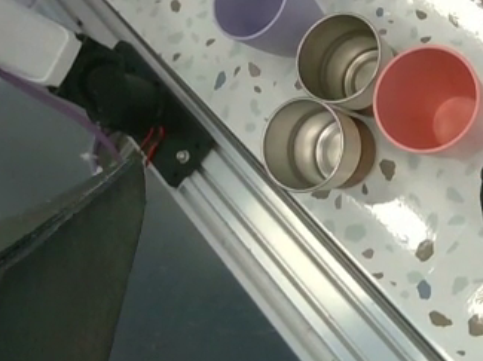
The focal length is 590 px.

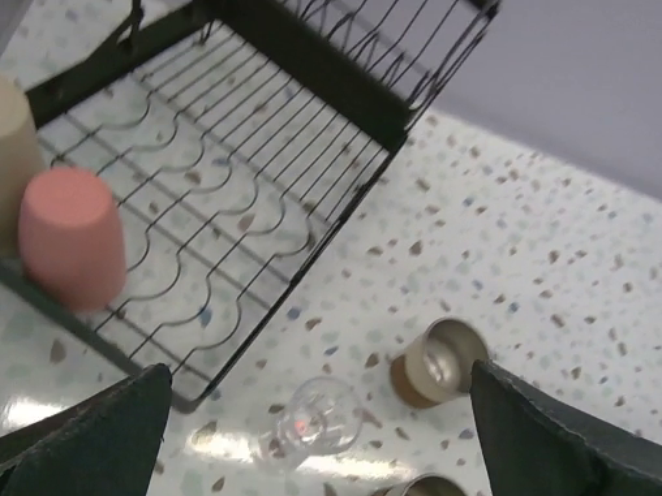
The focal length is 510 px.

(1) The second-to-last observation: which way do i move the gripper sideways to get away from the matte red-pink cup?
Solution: left
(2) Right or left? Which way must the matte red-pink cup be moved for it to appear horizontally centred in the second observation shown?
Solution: right
